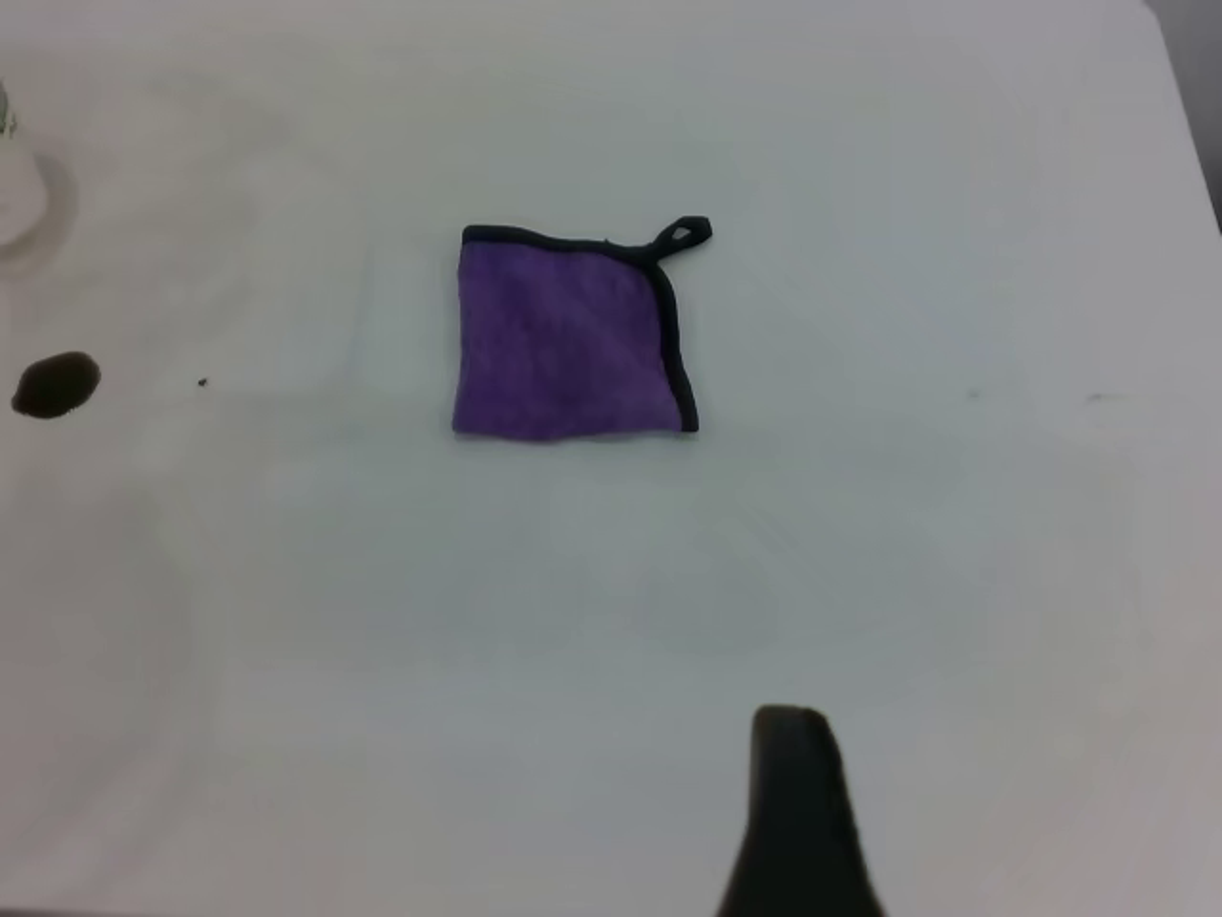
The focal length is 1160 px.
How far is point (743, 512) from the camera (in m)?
0.530
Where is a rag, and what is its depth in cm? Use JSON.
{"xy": [564, 344], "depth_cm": 56.6}
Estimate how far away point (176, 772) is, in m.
0.467
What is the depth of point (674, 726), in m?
0.479
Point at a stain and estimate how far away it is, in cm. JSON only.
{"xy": [54, 384], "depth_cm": 56.2}
